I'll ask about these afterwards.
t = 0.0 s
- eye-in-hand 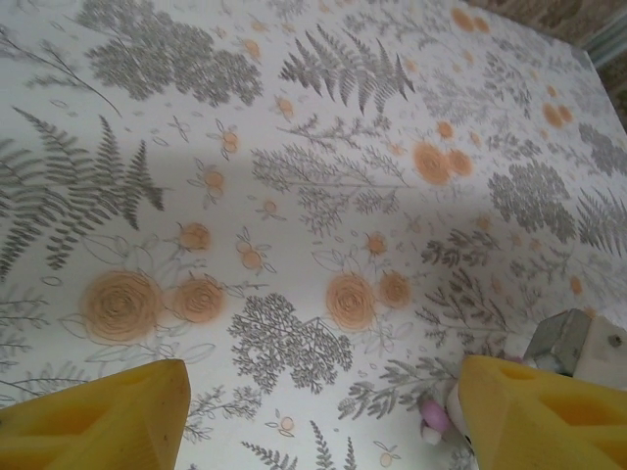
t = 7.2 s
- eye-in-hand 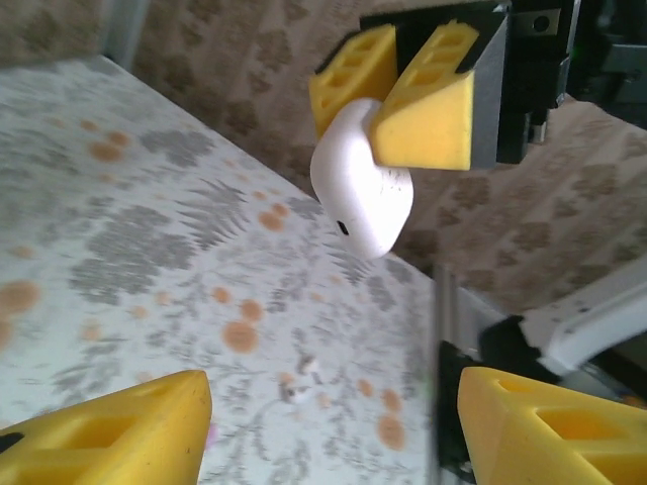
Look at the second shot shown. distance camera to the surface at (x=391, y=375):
20 inches.
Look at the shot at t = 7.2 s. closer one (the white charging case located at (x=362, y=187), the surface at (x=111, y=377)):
The white charging case located at (x=362, y=187).
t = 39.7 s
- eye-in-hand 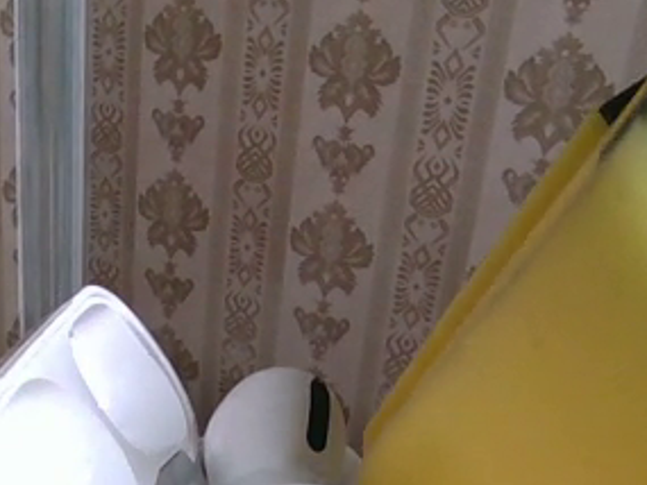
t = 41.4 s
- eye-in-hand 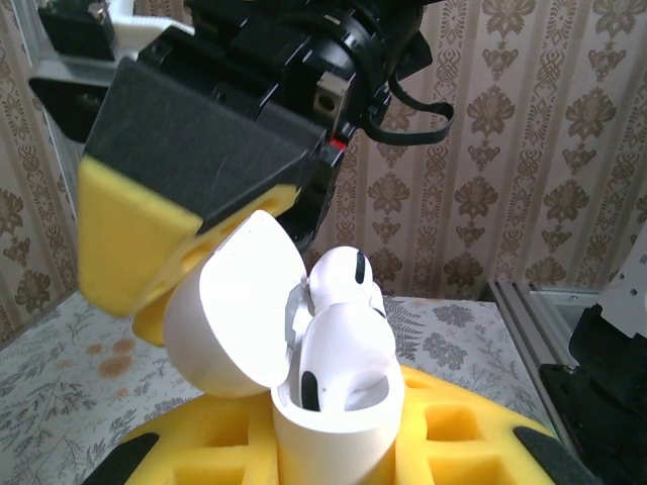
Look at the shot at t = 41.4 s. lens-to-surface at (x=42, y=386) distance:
19 inches.
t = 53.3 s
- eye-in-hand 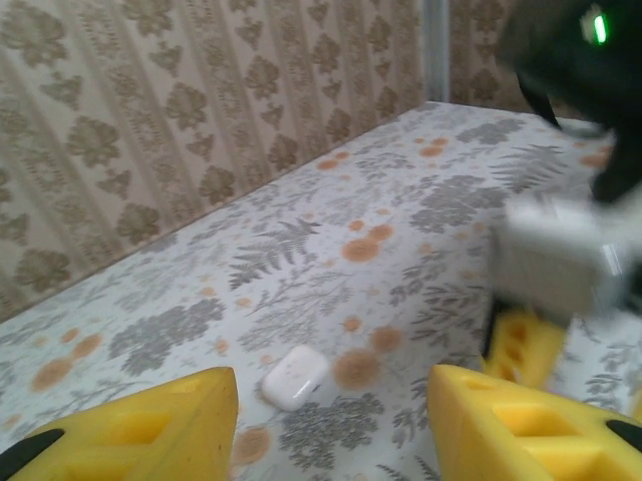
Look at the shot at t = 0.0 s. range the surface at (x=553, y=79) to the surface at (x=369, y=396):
22 inches.
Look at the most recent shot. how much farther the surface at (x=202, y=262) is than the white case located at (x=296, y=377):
8 inches.
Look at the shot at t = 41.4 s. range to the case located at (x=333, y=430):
2 inches.
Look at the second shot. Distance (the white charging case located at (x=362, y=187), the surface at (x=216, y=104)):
27 inches.
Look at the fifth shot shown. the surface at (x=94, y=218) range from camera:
22 inches.
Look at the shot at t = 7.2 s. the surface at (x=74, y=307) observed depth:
14 inches.
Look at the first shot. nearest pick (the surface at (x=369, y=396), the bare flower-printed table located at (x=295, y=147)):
The surface at (x=369, y=396).
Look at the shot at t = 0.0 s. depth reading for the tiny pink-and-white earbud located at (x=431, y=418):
10 inches.
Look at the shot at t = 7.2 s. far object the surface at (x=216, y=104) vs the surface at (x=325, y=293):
The surface at (x=216, y=104).
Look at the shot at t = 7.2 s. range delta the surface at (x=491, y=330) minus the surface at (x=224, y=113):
-10 inches.
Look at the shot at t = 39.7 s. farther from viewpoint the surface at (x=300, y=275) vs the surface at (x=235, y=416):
The surface at (x=300, y=275).
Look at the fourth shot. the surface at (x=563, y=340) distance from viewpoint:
22 inches.
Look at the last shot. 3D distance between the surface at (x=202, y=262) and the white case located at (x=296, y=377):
10 inches.
